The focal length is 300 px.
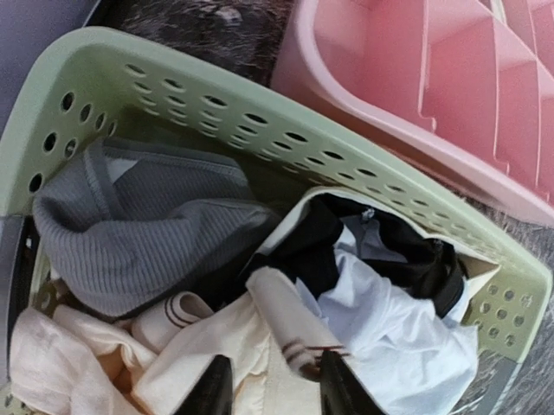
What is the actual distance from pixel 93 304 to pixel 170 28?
0.154 m

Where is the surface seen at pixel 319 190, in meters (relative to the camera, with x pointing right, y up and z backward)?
(0.021, 0.007, -0.122)

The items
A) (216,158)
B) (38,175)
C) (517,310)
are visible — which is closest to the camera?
(38,175)

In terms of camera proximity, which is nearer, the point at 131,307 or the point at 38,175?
the point at 38,175

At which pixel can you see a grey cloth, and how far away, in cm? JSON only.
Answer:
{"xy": [138, 233], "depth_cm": 8.9}

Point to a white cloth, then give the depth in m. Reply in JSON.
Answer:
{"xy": [389, 337], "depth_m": 0.123}

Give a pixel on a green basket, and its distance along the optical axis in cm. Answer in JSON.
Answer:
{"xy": [216, 120], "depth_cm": 10.8}

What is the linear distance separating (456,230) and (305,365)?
9.8 cm

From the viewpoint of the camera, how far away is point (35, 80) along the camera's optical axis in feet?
0.207

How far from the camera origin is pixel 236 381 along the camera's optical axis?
0.321 ft

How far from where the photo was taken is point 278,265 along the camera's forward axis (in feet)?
0.399

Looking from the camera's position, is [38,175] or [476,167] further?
[476,167]

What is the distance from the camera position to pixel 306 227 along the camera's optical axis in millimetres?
123

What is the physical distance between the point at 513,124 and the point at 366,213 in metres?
0.142

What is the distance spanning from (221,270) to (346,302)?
0.054m

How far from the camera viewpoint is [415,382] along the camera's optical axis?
13.4 centimetres

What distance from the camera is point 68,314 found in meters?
0.097

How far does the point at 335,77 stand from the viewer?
0.551 ft

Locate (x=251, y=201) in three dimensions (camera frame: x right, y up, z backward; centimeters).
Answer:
(-0.8, 0.3, -12.5)

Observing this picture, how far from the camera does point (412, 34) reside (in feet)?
0.380
